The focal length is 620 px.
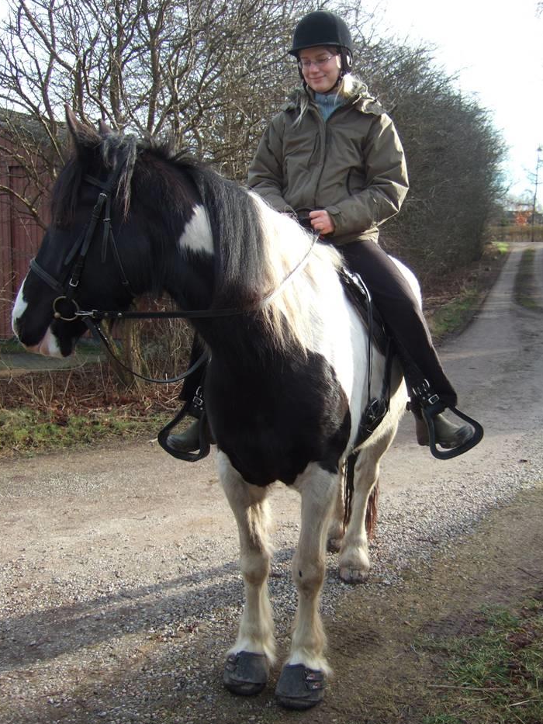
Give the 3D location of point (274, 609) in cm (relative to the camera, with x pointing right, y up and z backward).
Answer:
(2, -141, -354)

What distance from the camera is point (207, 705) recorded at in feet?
8.90

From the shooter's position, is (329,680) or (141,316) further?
(329,680)

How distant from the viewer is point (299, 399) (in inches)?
104

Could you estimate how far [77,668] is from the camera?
2.93m

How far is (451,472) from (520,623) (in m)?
2.62

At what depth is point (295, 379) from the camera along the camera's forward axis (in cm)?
264

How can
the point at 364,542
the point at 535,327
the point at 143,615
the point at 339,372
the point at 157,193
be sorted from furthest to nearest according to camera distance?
the point at 535,327 > the point at 364,542 > the point at 143,615 > the point at 339,372 > the point at 157,193

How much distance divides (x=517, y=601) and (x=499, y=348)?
32.4 feet

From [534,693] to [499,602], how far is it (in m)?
0.86

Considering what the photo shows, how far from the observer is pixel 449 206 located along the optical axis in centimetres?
2267

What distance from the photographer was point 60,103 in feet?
25.4

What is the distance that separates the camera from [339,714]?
8.75ft

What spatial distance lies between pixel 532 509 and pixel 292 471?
2899 mm

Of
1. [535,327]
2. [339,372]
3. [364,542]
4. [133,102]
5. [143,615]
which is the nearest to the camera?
[339,372]

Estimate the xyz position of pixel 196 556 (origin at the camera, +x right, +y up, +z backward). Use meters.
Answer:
(-0.49, -1.27, -4.07)

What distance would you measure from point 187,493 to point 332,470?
8.64 ft

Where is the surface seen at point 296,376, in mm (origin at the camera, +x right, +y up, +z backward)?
(107, -63, -2646)

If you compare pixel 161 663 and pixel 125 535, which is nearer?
pixel 161 663

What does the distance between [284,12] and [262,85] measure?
1011 millimetres

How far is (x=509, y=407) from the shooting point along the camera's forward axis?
812 cm

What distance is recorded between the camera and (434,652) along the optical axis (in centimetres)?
305

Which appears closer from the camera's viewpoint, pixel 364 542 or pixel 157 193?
pixel 157 193
